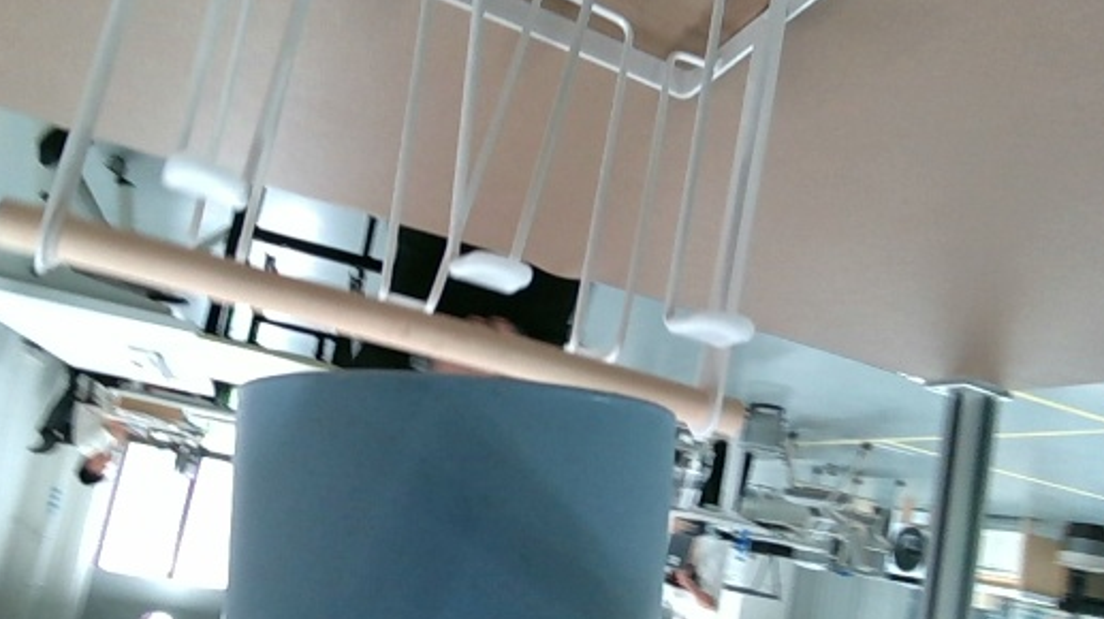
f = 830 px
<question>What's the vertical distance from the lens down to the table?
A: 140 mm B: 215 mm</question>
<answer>B</answer>
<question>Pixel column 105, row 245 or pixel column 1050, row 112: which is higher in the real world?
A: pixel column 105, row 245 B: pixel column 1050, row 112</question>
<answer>A</answer>
